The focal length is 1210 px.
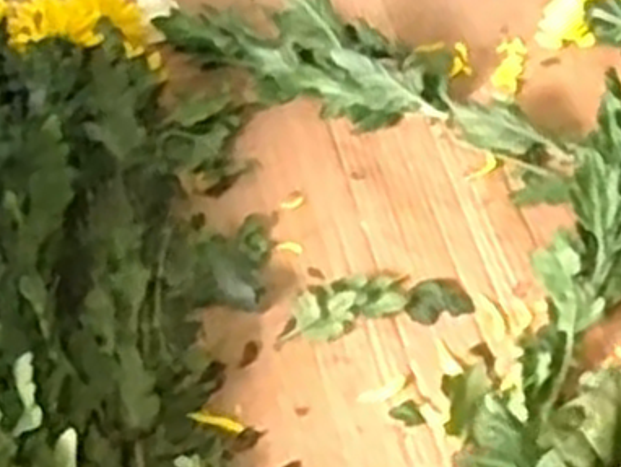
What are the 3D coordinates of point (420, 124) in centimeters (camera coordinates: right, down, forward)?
(9.9, -9.9, 109.3)

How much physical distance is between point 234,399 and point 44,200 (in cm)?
21.5

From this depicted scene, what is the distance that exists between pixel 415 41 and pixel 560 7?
14.4cm

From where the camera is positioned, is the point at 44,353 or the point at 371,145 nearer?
the point at 44,353

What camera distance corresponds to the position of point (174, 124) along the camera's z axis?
1.129 m

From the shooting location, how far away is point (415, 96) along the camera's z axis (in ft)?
3.568

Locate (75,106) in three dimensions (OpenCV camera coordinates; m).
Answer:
(-0.206, -0.111, 1.076)

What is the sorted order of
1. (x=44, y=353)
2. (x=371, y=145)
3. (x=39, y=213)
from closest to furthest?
1. (x=44, y=353)
2. (x=39, y=213)
3. (x=371, y=145)

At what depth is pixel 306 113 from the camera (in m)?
1.132

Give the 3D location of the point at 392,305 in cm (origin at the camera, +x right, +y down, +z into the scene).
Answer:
(6.6, 5.7, 97.1)

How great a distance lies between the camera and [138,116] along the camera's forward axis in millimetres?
1103

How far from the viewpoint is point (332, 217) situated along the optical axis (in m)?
1.046

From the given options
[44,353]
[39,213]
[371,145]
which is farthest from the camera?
[371,145]

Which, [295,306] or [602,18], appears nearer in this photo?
[295,306]

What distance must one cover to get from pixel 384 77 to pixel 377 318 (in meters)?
0.239

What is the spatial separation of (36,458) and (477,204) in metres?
0.420

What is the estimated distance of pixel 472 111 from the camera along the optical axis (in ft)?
3.462

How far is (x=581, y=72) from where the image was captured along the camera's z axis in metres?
1.115

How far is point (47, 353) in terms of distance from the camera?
2.845 feet

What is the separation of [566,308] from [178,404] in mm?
305

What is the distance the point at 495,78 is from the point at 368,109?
12.7 cm

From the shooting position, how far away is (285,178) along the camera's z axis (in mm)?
1082
